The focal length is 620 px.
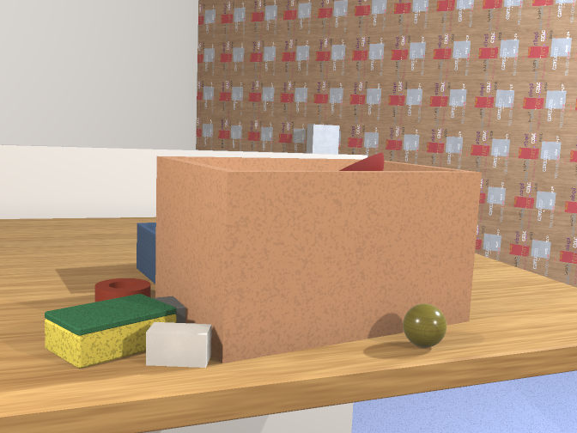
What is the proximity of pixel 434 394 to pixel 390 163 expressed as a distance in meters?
1.813

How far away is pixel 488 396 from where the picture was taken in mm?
2378

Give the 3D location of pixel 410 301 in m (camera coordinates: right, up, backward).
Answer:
(0.129, -0.089, -0.651)

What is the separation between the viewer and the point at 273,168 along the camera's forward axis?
0.760 meters

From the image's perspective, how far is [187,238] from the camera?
62.3cm

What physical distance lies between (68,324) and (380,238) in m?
0.299

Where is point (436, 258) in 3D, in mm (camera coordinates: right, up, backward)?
(159, -45, -660)

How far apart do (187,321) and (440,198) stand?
0.290 meters

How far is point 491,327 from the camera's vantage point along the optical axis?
2.226 feet

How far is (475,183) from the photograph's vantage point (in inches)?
26.41

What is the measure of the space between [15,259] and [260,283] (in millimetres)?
514

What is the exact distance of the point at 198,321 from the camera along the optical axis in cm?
60.4

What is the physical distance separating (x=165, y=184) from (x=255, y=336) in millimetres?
210

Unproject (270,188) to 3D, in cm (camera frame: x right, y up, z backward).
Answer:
(-1.5, 2.5, -55.2)

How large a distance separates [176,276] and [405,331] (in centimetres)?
24.3

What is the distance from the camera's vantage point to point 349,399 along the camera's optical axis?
54.8cm

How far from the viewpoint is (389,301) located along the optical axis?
637 mm

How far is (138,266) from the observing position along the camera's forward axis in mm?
885
